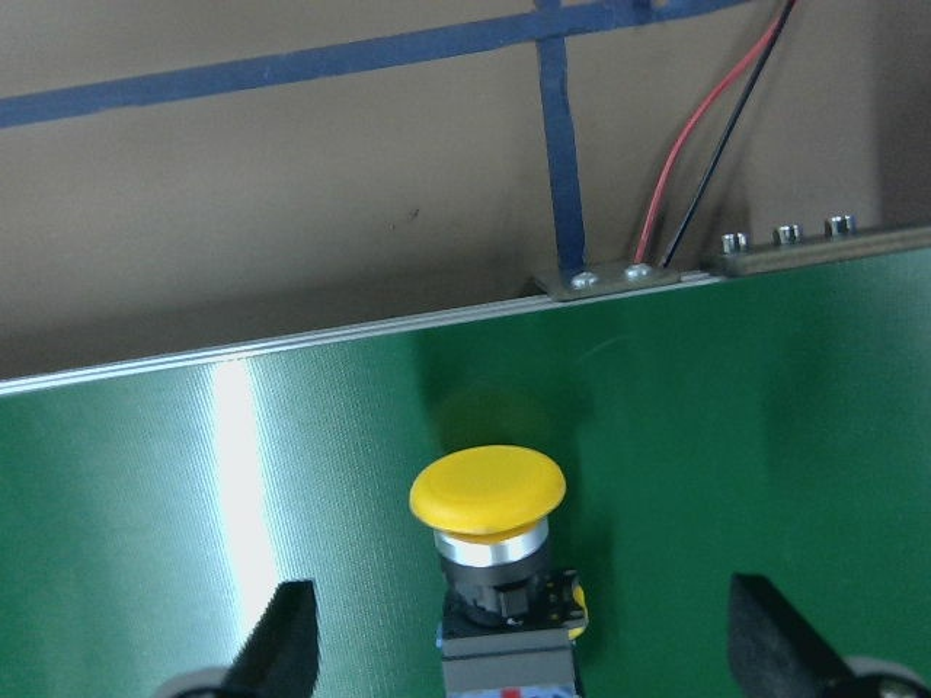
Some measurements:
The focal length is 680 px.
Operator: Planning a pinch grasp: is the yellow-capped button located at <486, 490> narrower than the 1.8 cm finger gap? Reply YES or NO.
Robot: NO
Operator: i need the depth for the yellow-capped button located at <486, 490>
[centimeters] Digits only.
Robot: 16.8
